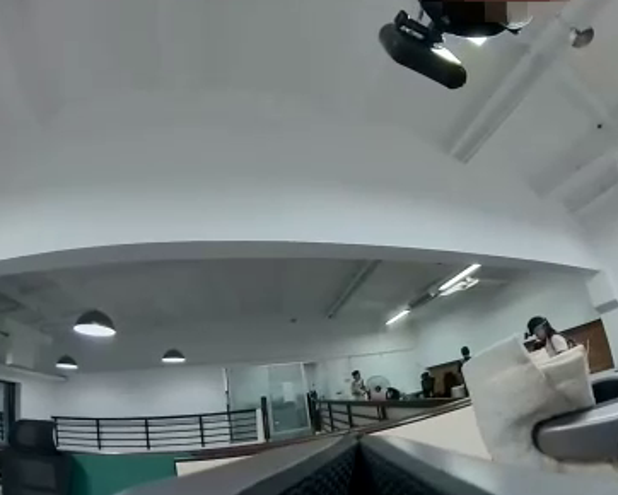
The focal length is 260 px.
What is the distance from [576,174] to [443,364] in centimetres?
452.1

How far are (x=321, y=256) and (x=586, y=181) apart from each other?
14.644 ft

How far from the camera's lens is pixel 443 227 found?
2078mm

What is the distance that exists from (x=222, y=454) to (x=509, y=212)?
340.1 centimetres

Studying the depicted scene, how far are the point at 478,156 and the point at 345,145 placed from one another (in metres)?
1.727

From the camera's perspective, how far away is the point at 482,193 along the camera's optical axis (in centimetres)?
245.8

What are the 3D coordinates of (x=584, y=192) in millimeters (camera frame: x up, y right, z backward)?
(1281, 4430, -2913)

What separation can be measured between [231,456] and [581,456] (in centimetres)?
131.2

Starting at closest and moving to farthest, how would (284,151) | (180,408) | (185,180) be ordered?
(185,180) → (284,151) → (180,408)

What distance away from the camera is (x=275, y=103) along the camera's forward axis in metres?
2.325

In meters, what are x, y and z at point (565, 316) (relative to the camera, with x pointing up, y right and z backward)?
(-0.954, 4.433, -3.005)

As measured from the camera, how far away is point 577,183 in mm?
2801

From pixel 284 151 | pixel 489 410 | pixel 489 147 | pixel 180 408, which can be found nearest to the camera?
pixel 489 410

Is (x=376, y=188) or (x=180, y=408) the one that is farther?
(x=180, y=408)

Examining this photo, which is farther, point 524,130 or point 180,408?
point 180,408

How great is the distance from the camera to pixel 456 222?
7.068 ft

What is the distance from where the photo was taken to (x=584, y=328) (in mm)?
2620

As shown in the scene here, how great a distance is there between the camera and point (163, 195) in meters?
1.662

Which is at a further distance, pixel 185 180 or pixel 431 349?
pixel 431 349

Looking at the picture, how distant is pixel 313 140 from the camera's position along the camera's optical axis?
2193 millimetres

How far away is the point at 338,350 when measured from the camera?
16.710 ft

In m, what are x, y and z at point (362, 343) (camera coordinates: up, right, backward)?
(-2.071, 1.129, -5.199)

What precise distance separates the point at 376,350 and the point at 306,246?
4.316 m
